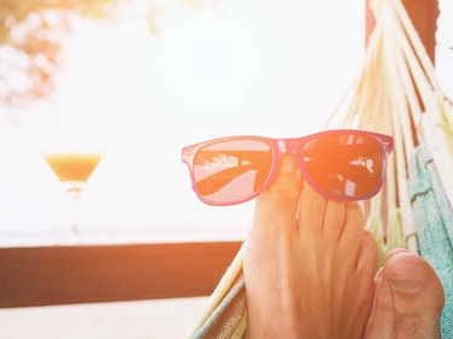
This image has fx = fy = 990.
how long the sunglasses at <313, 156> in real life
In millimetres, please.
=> It's 134 mm long.
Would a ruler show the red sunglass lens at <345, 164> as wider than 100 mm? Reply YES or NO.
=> NO.
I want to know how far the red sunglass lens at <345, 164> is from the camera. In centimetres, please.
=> Somewhere near 68.1 cm.
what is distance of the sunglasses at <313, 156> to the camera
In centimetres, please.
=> It's roughly 67.3 cm from the lens.
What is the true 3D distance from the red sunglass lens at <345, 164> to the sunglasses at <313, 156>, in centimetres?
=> Just about 2.6 cm.
